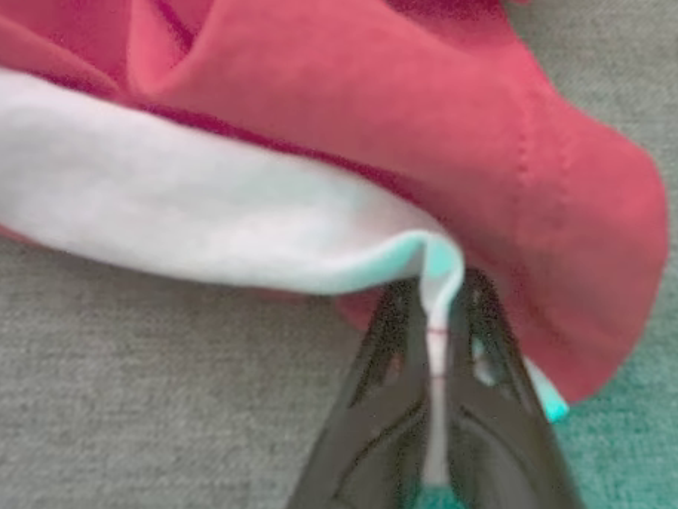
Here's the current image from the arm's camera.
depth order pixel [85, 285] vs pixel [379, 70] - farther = Pixel [85, 285]
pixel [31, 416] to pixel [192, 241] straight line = 0.033 meters
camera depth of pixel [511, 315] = 0.101 meters
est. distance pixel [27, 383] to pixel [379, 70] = 0.066 meters
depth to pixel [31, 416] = 0.107 meters
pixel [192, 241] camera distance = 0.104 meters
